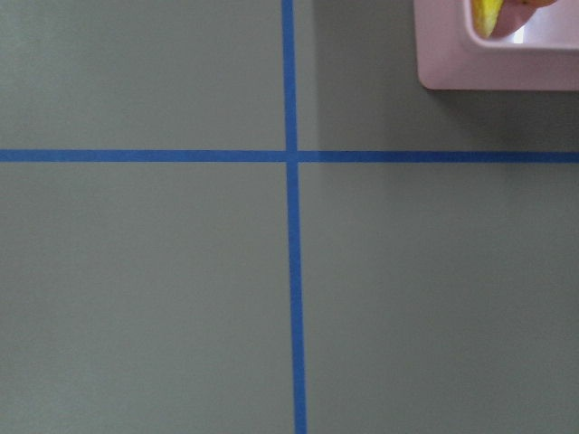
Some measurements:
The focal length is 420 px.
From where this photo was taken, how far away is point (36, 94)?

It's 0.338 m away.

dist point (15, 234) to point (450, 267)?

Best guess: 0.357 m.

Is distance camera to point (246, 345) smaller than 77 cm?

yes

